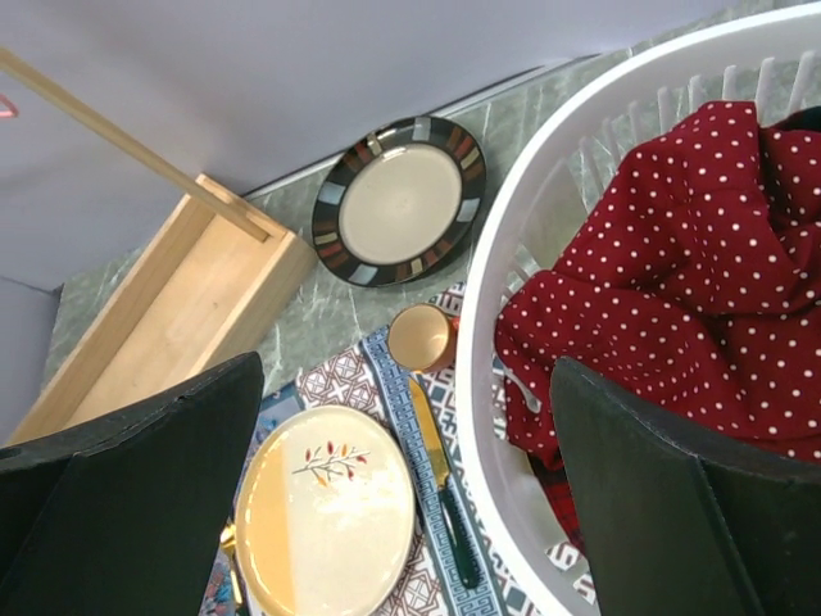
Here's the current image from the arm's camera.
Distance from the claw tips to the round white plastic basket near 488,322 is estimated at 204 millimeters.
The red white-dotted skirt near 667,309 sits 287 millimeters from the camera.
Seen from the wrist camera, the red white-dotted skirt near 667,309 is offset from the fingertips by 146 millimeters right.
